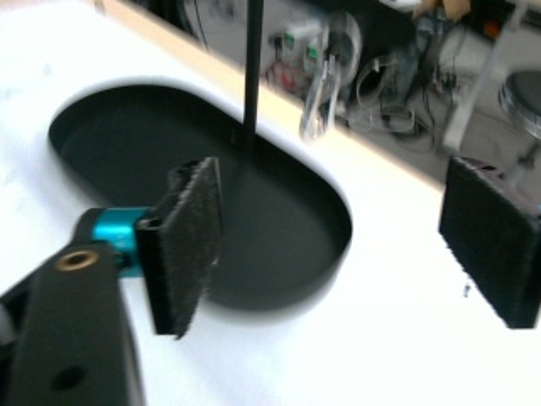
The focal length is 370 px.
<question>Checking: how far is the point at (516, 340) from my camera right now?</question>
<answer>27.5cm</answer>
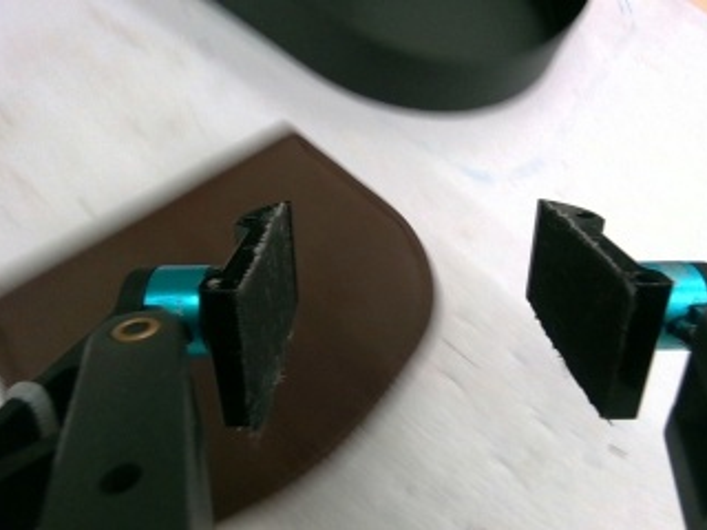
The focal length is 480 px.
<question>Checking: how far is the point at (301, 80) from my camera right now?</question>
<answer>19.8cm</answer>
